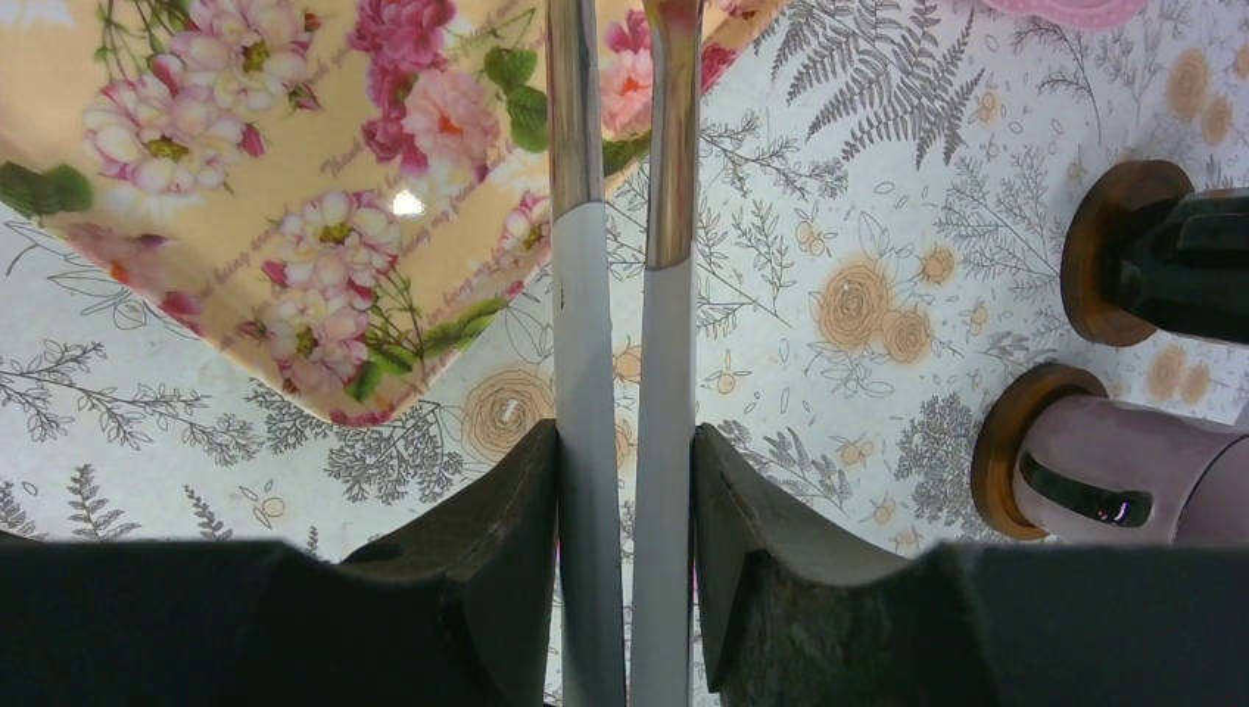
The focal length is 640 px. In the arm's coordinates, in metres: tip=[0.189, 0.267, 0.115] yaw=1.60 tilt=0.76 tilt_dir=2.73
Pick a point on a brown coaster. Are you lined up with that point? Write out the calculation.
Brown coaster: at (1055, 382)
Where the gripper would land if lowered vertically: (627, 438)
Offset right in the picture: about 0.305 m
Offset up in the picture: about -0.039 m, after correcting for the viewing angle (in raw pixels, the point is above the landing spot)
Picture right, in the arm's axes = (cos(yaw), sin(yaw)) = (cos(1.60), sin(1.60)) = (-0.029, 1.000)
Picture up, in the arm's axes = (-sin(yaw), cos(yaw)) = (-1.000, -0.029)
Move = offset right * picture right + offset up * picture up = 0.305 * (-0.029, 1.000) + (-0.039) * (-1.000, -0.029) = (0.030, 0.306) m
Target = tip + move = (0.189, 0.267) + (0.030, 0.306) = (0.219, 0.573) m
Distance to move = sqrt(0.030^2 + 0.306^2) = 0.307 m
Lined up (within 0.02 m)? 0.307 >= 0.02, so no
